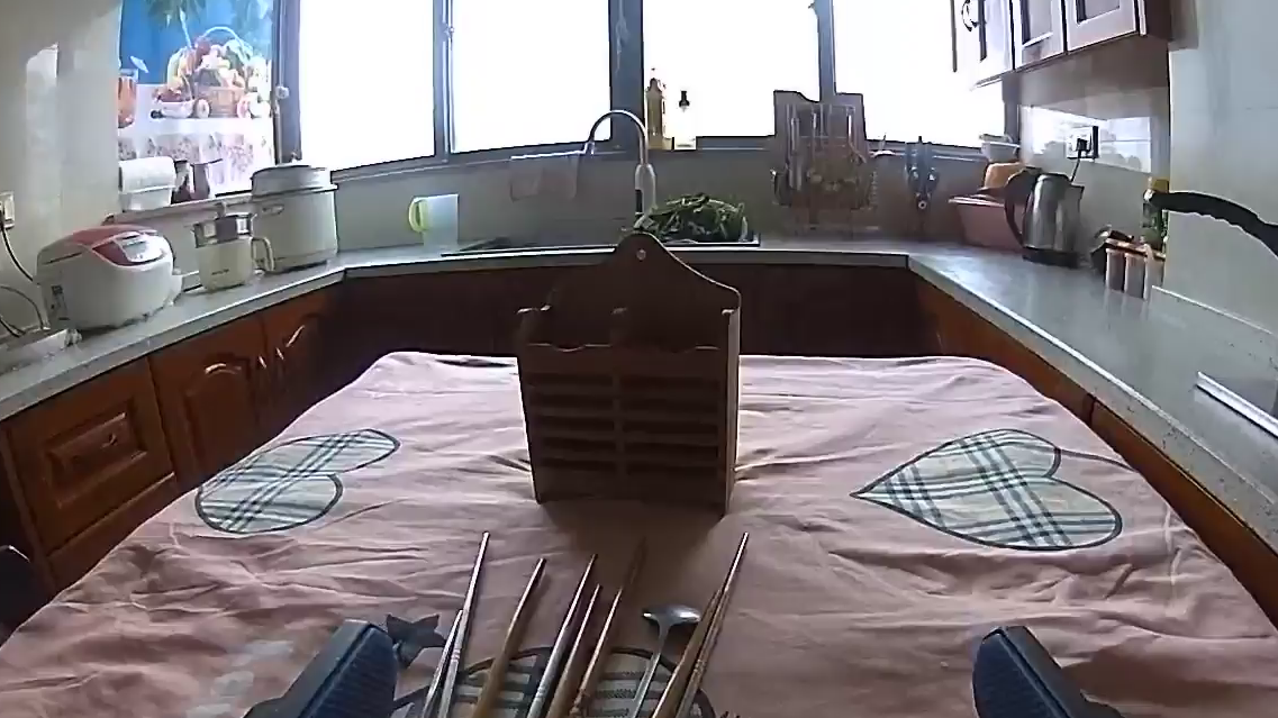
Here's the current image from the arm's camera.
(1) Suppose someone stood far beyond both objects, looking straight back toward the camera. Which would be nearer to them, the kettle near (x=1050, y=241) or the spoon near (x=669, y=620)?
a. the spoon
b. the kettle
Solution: b
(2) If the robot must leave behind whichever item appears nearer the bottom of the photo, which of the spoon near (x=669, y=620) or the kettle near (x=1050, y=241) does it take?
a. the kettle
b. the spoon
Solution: a
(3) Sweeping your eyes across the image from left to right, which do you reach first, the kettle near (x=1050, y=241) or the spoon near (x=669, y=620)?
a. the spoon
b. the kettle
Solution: a
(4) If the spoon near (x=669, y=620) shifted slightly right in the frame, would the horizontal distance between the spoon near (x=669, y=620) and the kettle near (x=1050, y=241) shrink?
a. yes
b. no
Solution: a
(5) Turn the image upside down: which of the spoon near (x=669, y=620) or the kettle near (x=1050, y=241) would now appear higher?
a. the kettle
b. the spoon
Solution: b
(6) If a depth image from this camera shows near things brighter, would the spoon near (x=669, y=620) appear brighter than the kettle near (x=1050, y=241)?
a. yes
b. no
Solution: a
